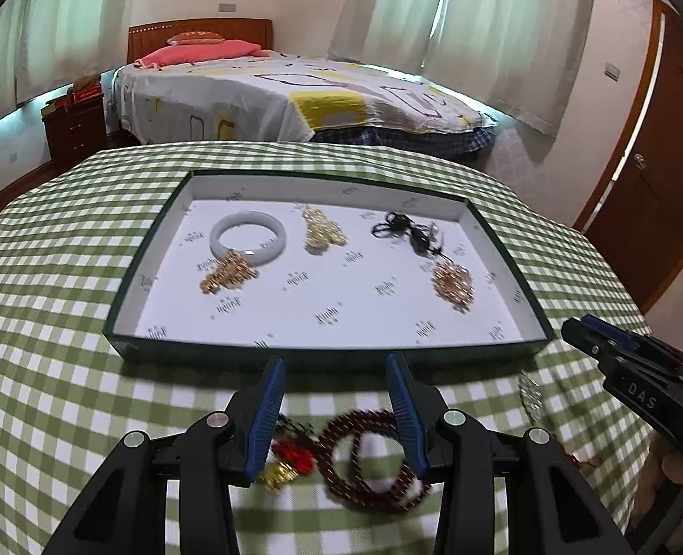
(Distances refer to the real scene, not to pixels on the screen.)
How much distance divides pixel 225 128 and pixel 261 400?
2.402ft

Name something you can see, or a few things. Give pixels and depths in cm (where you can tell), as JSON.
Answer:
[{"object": "bangle", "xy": [248, 234]}, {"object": "tray", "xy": [151, 281], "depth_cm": 19.7}]

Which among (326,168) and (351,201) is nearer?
(351,201)

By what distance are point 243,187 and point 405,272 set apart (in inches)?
7.45

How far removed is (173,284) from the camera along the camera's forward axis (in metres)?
0.20

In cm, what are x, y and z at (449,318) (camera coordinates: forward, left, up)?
(23.3, -9.0, -3.3)

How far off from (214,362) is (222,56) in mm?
2135

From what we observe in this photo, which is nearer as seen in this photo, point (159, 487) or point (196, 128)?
point (159, 487)

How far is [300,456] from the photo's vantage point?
131 millimetres

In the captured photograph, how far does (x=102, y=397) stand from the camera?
12.9 centimetres

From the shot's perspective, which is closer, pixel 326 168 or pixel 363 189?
pixel 363 189

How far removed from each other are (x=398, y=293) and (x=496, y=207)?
0.30 metres

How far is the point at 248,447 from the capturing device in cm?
6.8

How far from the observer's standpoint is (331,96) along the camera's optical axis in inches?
21.70

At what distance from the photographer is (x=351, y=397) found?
0.17m

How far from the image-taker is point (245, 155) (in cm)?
39.8

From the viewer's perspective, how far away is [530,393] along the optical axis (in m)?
0.19

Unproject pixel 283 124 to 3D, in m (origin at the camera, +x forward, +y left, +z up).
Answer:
(0.510, 0.111, 0.299)
